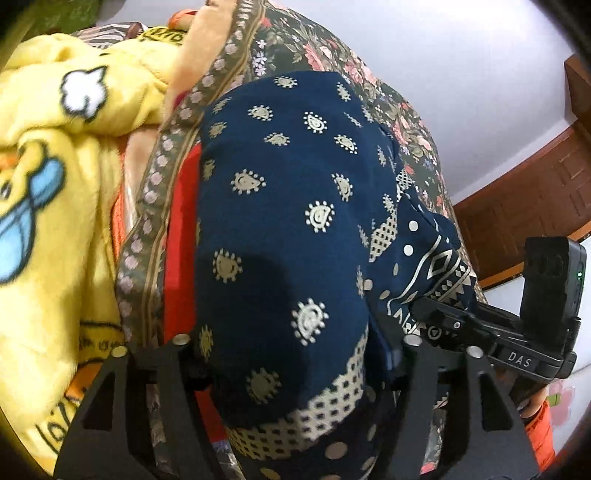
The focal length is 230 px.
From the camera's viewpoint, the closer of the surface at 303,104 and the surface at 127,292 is the surface at 303,104.
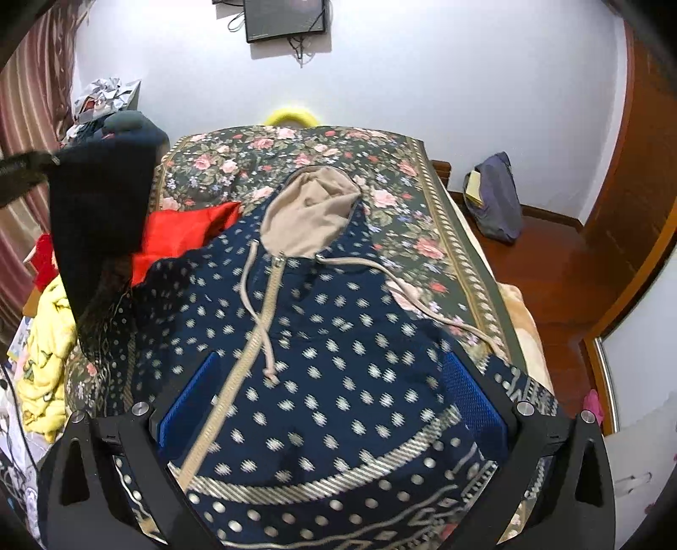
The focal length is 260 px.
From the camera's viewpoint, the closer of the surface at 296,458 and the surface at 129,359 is the surface at 296,458.
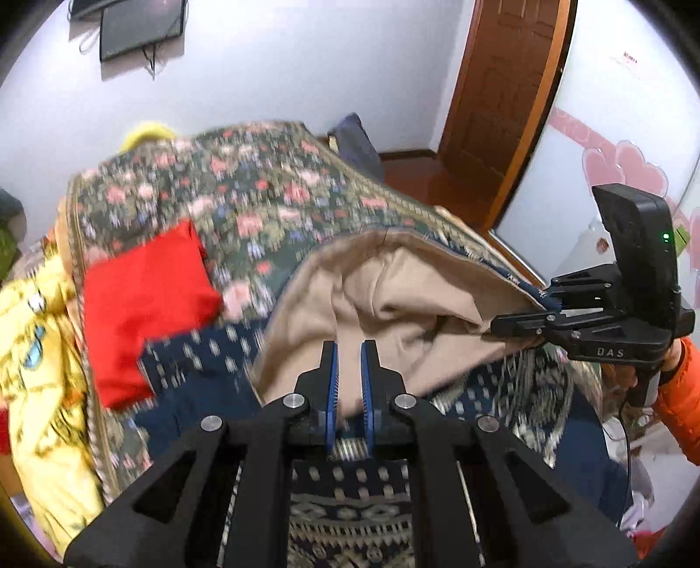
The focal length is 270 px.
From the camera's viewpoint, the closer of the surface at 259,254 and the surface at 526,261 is the surface at 259,254.
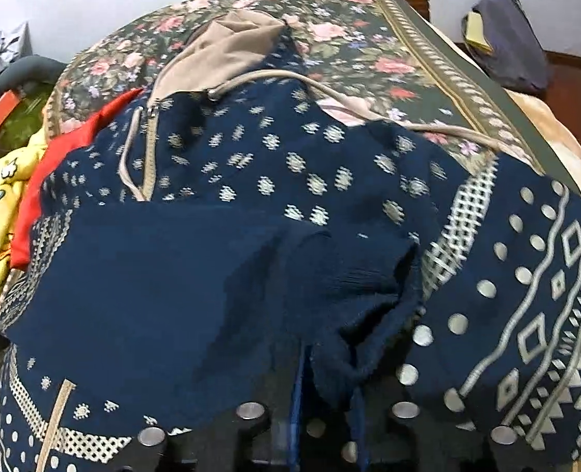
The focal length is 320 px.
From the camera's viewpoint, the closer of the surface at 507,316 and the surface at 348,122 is the surface at 507,316.
